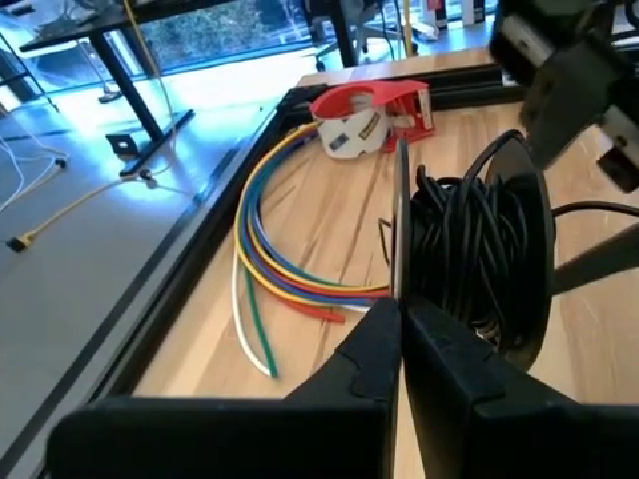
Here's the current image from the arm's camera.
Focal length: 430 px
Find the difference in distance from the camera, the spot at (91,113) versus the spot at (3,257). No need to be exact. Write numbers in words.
one hundred thirty-two centimetres
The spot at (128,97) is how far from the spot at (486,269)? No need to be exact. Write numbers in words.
two hundred ninety-five centimetres
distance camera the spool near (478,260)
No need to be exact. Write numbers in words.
twelve centimetres
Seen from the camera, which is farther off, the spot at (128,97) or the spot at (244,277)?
the spot at (128,97)
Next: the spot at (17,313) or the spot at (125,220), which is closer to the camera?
the spot at (17,313)
